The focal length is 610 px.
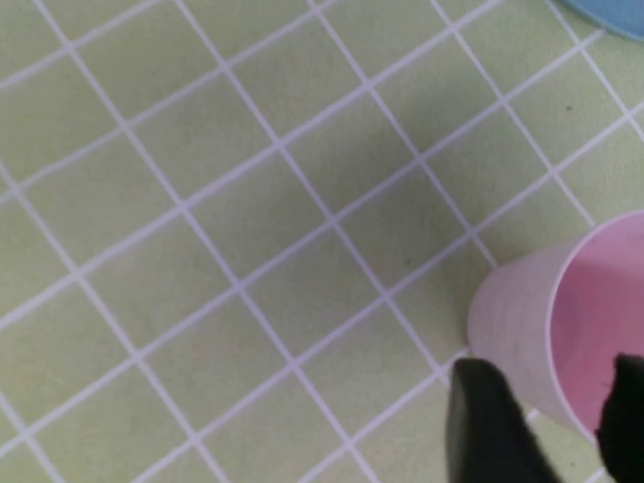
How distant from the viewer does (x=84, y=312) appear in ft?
0.795

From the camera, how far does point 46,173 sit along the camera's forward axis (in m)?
0.248

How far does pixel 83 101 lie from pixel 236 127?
6.3 centimetres

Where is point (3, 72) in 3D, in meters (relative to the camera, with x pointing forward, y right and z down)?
(0.251, -0.130, -0.071)

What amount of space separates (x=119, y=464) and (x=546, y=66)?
0.252 m

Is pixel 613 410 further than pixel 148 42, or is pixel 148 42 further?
pixel 148 42

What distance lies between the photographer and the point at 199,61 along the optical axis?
0.264m

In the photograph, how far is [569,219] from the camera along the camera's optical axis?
27.8 cm

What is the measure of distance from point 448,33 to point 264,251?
13.1 cm

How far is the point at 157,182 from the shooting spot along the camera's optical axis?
254 mm

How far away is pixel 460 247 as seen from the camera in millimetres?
269

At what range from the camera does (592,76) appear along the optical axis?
0.289 m

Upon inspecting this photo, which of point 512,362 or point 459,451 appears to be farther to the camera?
point 512,362

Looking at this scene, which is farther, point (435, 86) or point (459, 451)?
point (435, 86)

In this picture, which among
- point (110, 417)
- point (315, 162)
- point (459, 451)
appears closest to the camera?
point (459, 451)

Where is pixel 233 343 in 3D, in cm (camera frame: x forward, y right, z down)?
(24.9, -3.6, 3.9)

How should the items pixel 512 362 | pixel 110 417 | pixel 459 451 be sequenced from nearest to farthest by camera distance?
pixel 459 451, pixel 512 362, pixel 110 417

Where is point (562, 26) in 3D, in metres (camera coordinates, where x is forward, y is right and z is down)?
(0.290, 0.112, -0.104)

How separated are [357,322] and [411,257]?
3.7cm

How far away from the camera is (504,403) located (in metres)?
0.094

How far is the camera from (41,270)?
24.2 centimetres

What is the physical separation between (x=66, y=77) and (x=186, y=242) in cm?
8.4

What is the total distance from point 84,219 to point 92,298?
0.104 feet
